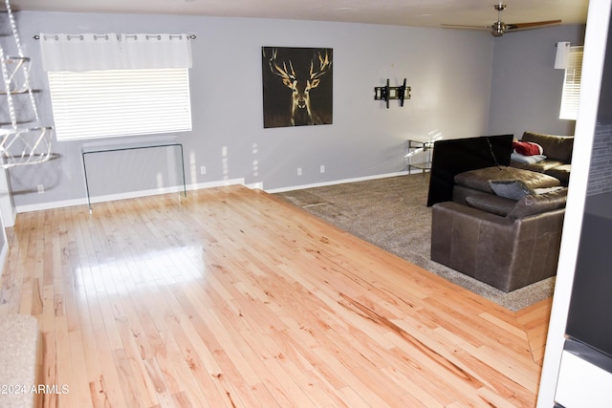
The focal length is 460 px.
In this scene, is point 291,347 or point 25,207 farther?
point 25,207

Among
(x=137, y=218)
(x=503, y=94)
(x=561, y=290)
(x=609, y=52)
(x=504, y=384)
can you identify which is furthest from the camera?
(x=503, y=94)

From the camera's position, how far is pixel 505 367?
2324mm

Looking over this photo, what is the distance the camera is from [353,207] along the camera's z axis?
19.6 ft

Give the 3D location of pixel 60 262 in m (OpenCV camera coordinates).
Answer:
(-2.03, 0.48, 3.78)

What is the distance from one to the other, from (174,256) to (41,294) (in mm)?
1012

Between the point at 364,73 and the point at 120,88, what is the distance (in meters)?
3.61

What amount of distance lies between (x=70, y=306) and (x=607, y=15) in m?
3.19

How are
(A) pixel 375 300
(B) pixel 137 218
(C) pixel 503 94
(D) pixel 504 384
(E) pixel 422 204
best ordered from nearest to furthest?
(D) pixel 504 384 → (A) pixel 375 300 → (B) pixel 137 218 → (E) pixel 422 204 → (C) pixel 503 94

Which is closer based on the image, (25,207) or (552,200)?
(552,200)

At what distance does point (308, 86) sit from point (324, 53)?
0.54 metres

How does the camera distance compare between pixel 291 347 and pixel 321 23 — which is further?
pixel 321 23

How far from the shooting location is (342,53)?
6875 mm

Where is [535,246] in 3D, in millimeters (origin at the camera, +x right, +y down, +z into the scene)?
(1772, 325, 3529)

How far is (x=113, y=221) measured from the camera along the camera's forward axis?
489cm

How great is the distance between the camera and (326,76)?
6.79m

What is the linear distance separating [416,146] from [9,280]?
252 inches

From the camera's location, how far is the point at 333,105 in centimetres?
698

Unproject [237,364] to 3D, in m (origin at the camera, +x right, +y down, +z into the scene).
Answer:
(-0.36, 0.84, 2.38)

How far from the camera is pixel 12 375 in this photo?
6.49 ft

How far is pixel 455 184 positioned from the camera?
572 centimetres

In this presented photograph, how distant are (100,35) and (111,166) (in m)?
1.55

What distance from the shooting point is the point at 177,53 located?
5676mm
